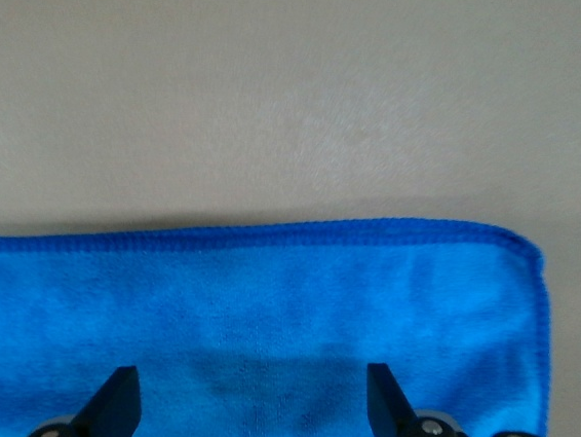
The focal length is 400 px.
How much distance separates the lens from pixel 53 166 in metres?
0.163

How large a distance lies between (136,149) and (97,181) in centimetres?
2.1

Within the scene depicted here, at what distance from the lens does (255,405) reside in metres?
0.169

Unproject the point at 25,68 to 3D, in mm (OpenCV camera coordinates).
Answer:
(-109, -62, 160)

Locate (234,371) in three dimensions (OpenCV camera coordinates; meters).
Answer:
(-0.024, 0.066, 0.168)

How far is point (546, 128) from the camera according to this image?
17.3 cm

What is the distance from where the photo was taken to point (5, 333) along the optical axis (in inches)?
6.44

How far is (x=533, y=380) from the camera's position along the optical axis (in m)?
0.169

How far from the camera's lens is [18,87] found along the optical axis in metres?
0.160

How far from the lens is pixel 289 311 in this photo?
0.167 metres

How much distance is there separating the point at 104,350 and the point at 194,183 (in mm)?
81

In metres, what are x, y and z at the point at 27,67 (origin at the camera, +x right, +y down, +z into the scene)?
(-0.108, -0.062, 0.160)

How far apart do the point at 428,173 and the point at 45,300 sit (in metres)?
0.172

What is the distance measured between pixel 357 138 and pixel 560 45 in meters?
0.094

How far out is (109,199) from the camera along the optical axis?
0.542 ft

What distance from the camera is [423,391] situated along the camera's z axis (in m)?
0.172

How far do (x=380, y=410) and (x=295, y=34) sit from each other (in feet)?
0.479

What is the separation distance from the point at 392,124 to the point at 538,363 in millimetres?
119
